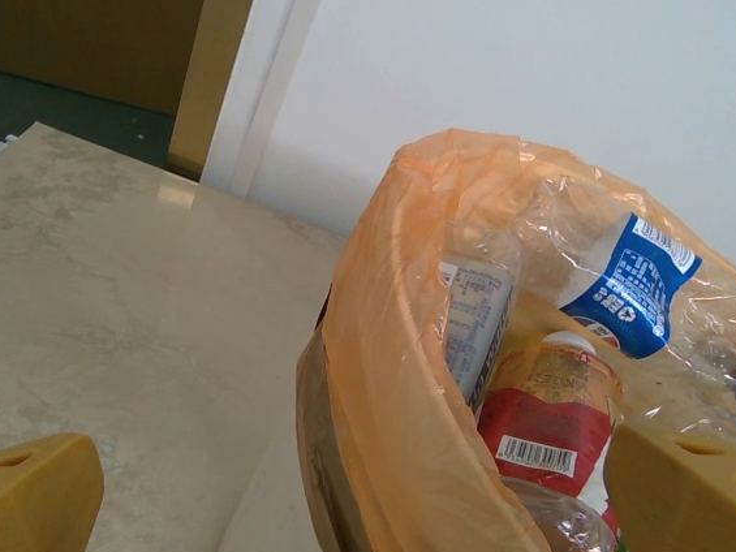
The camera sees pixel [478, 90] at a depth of 56.4 centimeters.
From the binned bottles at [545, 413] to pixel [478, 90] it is 45.4 centimeters.
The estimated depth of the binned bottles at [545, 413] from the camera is 19.4 centimeters.
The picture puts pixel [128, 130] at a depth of 187.9 centimeters.
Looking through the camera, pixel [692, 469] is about 7.4 centimeters away.
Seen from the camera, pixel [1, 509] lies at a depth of 6.8 centimeters.
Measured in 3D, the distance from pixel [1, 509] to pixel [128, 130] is 209.2 centimeters.
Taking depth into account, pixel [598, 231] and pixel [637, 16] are 36.5 centimeters apart.
